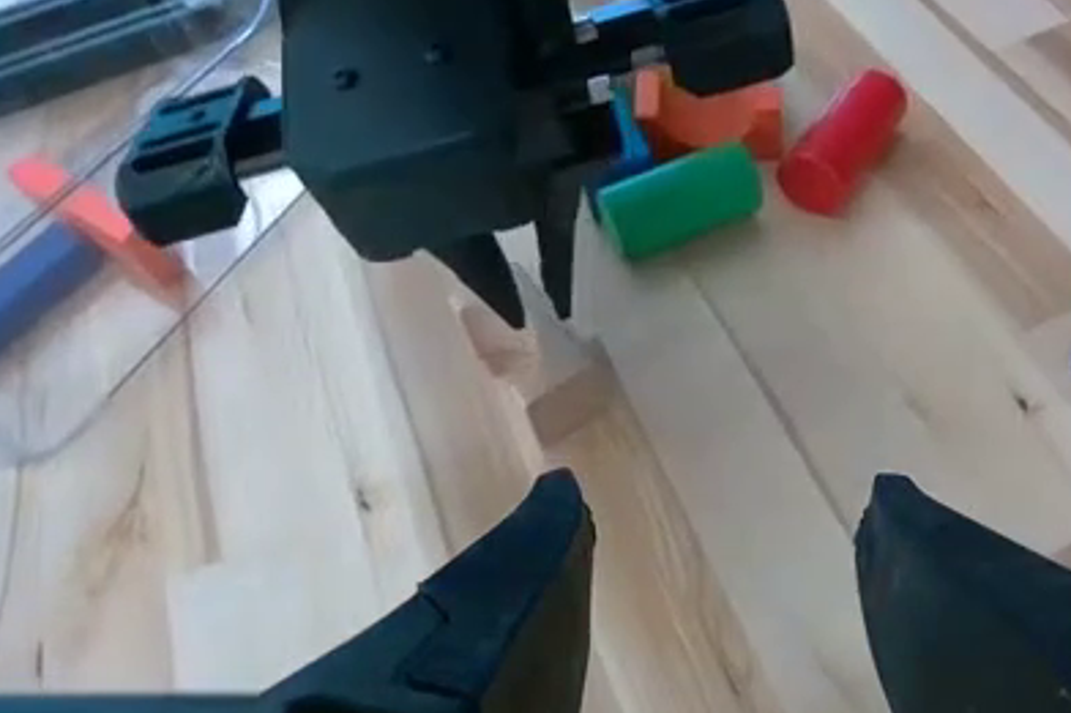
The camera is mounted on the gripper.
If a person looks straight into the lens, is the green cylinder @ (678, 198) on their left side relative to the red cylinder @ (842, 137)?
No.

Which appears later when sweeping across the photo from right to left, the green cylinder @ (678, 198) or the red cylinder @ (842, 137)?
The green cylinder.

